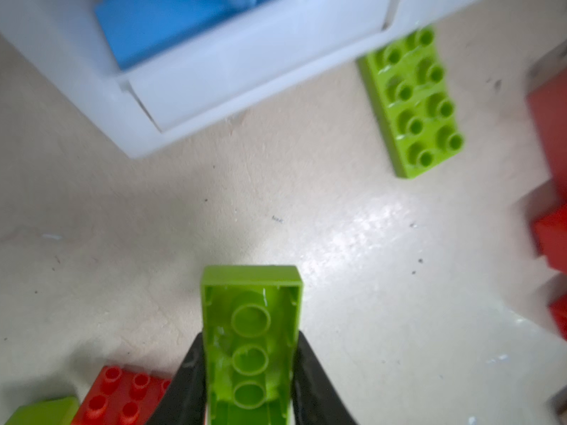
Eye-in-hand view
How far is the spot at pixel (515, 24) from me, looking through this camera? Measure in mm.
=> I'd estimate 138 millimeters.
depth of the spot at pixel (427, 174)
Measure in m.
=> It's about 0.146 meters away.
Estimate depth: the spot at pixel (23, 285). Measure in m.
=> Its depth is about 0.107 meters.
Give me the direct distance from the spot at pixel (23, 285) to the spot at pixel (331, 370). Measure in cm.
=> 18.4 centimeters
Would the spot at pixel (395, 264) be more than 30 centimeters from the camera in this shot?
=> No.
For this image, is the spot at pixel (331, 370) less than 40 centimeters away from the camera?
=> Yes.
